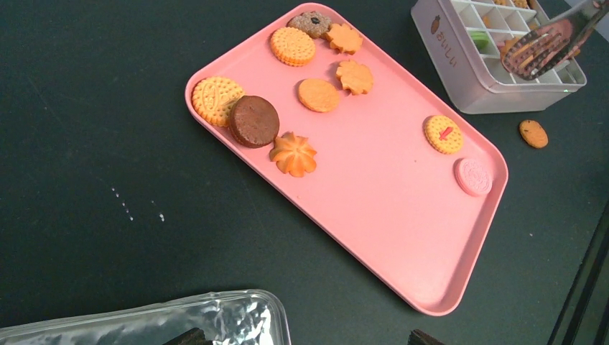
Query: Which of the two gets the smaller horizontal pixel coordinate, the orange cookie near (292, 44) or the pale pink cookie near (475, 180)?
Result: the orange cookie
Query: If a scanner read the photo column by column starting from the left, which would it reach first: the pale pink cookie near (475, 180) or the dark brown cookie near (254, 118)?
Result: the dark brown cookie
Query: If a scanner read this picture from top to bottom, which of the orange cookie near (292, 44) or the pale pink cookie near (475, 180) would get scanned last?
Result: the pale pink cookie
